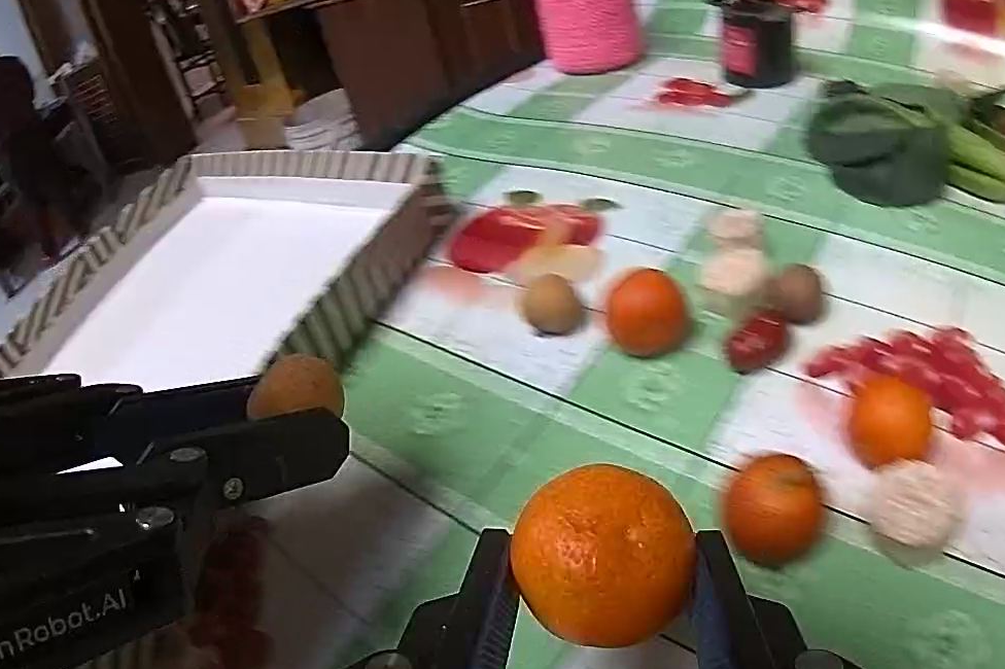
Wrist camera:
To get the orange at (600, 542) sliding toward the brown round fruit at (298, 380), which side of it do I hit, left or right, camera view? Right.
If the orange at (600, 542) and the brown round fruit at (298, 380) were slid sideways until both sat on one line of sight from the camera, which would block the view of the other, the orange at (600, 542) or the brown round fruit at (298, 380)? The orange.
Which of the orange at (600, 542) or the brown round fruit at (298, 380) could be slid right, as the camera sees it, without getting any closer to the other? The orange.
